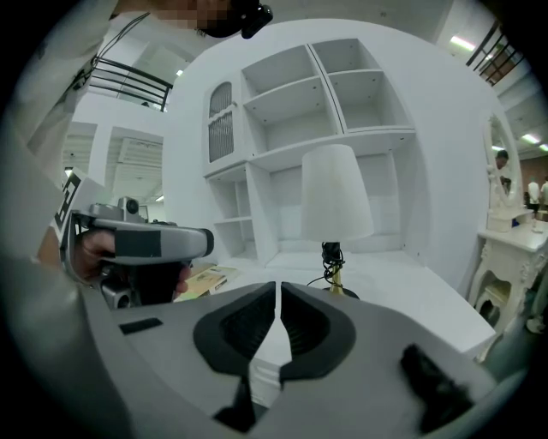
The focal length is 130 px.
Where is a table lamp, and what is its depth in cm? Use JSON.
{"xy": [335, 201], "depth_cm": 20.7}
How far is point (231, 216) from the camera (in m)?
0.812
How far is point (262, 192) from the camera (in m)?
0.648
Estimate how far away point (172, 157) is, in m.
1.260
